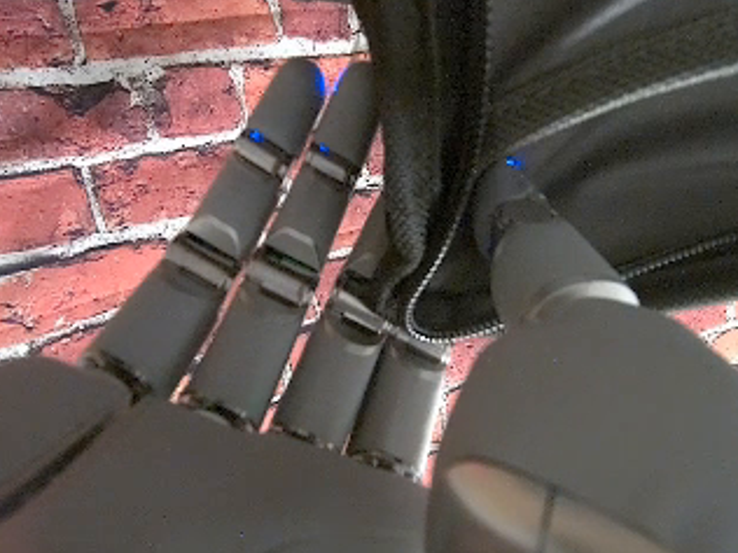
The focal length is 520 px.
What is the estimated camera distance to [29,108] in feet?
1.491

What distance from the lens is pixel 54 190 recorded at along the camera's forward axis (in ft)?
1.533

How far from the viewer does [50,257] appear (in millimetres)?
470

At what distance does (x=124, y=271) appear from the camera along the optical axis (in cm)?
51.0

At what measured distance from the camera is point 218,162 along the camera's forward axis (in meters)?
0.545

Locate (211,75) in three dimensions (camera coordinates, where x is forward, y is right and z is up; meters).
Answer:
(0.523, -0.155, 0.181)

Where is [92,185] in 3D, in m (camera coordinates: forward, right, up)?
(0.484, -0.255, 0.076)

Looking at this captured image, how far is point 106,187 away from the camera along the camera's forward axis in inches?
19.30

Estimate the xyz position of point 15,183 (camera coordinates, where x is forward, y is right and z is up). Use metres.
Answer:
(0.450, -0.303, 0.073)

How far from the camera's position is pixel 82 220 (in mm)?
483

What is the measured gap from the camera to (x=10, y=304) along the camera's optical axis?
45.4 centimetres

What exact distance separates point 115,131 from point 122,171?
33mm

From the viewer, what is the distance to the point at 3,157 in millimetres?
445

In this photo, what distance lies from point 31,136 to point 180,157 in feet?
0.408
